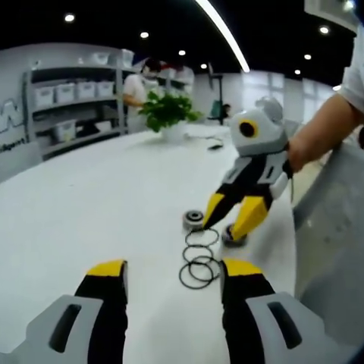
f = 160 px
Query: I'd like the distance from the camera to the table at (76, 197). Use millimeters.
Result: approx. 357 mm
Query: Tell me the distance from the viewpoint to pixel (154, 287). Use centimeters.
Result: approx. 16.5 cm
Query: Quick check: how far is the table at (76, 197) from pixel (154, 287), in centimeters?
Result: approx. 32.5 cm
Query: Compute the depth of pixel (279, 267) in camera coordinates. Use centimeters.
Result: approx. 17.9 cm
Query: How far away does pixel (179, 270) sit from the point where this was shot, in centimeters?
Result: approx. 19.2 cm
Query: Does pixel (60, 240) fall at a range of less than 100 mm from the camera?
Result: no
